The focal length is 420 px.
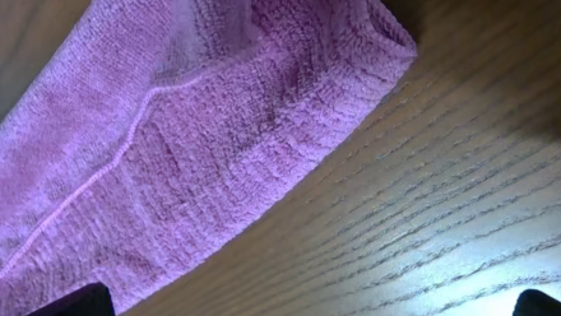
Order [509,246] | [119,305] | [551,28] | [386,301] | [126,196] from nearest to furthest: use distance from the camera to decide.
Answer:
[551,28]
[509,246]
[386,301]
[126,196]
[119,305]

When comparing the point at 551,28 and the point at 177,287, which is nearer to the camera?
the point at 551,28

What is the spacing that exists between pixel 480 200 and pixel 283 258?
0.282ft

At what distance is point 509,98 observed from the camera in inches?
4.92

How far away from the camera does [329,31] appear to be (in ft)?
0.407

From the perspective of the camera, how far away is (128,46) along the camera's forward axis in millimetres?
159

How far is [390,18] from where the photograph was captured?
0.128m

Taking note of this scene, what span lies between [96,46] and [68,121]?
4.2 cm

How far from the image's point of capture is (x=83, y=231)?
0.704ft

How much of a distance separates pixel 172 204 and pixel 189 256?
0.026 metres

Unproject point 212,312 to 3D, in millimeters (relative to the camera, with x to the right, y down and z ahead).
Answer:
(-35, 79, 213)

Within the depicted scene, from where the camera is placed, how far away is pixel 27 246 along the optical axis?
0.233 meters

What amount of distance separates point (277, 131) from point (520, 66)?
7.9cm

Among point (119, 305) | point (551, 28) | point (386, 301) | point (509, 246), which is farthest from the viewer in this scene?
point (119, 305)

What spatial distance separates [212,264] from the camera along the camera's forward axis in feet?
0.668

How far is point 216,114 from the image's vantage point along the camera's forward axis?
161 mm

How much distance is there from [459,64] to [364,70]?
3.6 centimetres

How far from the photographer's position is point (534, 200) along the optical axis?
5.07 inches

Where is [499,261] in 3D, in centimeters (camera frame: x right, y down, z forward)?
(7.7, 3.7, 13.9)

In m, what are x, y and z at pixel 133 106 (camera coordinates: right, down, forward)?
(-0.059, -0.021, 0.173)

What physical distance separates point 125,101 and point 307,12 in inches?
3.34

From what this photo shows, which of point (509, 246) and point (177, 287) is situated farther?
point (177, 287)

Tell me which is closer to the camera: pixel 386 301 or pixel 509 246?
pixel 509 246
